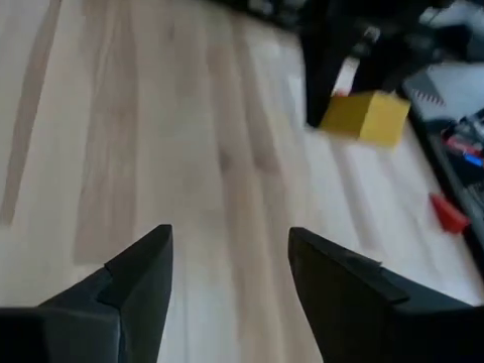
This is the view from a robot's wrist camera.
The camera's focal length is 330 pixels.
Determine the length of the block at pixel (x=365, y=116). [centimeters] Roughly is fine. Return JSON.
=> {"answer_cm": 5}
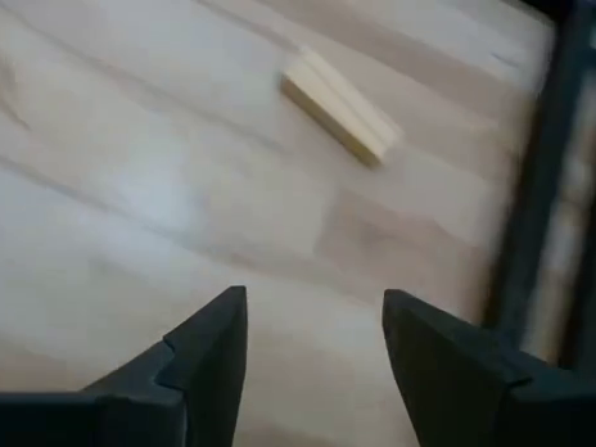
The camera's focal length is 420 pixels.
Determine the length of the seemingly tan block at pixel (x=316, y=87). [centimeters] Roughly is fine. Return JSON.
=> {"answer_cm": 7}
